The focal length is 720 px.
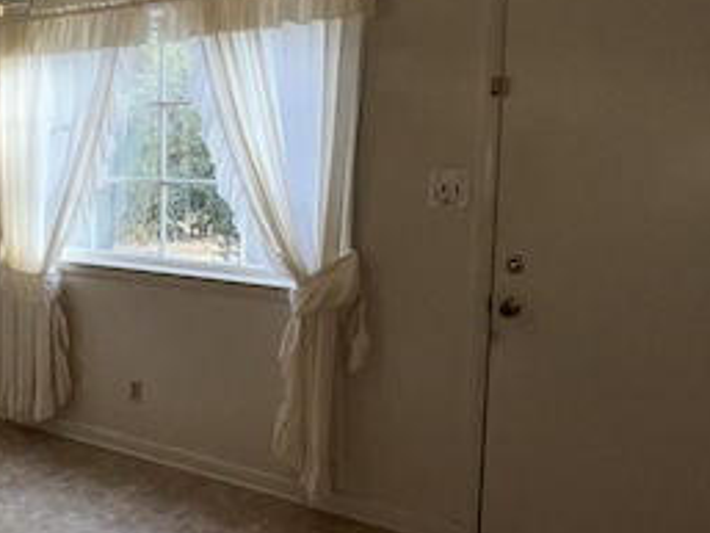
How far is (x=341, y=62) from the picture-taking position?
2.73 meters

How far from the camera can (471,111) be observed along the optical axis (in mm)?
2642

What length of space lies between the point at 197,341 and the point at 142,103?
115cm

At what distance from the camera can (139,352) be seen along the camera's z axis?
3321 mm

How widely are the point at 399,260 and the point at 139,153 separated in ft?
4.61

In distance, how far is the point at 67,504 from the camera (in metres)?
2.86

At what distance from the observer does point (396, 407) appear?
289 cm

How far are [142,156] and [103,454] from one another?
1.47 m

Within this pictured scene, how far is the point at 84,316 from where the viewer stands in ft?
11.2

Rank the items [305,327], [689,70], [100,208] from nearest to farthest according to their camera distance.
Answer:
[689,70]
[305,327]
[100,208]

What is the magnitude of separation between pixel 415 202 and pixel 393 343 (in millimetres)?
542

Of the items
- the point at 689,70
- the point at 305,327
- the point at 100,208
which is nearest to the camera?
the point at 689,70

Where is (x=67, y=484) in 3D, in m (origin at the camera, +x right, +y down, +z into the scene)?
(-1.28, 0.97, 3.04)

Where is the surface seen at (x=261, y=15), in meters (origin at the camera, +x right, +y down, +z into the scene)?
(-0.39, -0.99, 2.79)

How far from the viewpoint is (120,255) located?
3401 millimetres

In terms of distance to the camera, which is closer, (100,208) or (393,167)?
(393,167)

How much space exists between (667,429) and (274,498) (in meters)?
1.50

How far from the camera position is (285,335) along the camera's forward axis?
2933 mm

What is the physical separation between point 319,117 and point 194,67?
652mm

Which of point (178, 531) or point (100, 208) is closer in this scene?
point (178, 531)

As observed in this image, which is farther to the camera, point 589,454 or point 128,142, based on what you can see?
point 128,142

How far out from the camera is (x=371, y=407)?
2.92m

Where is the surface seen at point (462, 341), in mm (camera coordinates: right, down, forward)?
(348, 264, 2752)
